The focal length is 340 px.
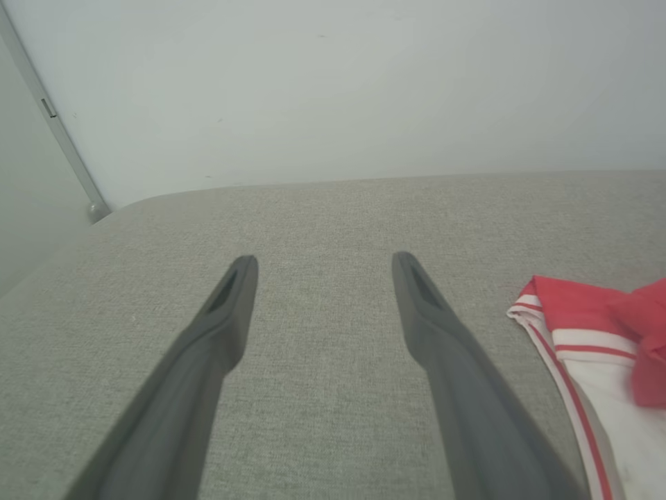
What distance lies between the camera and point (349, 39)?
0.528 m

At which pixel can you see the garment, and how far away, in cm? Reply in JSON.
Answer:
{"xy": [662, 346], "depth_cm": 14.3}

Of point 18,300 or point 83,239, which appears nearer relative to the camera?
point 18,300

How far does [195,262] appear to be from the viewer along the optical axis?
32.3 centimetres

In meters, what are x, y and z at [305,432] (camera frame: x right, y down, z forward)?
(-0.014, 0.099, 0.185)

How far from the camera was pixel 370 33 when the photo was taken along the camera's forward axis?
1.697 feet

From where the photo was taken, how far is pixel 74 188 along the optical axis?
2.440ft

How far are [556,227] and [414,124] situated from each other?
1.197ft

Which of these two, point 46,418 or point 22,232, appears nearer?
point 46,418

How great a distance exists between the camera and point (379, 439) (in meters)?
0.178

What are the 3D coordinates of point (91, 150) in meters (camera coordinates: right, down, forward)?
(-0.528, -0.219, 0.736)

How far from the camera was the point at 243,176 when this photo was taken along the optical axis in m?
0.714

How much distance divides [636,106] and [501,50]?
248mm

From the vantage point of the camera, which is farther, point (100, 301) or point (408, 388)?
point (100, 301)

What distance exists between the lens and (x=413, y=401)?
0.625ft

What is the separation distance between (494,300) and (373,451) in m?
0.130

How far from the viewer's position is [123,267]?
33.8 cm

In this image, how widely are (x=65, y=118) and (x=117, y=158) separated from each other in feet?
0.410
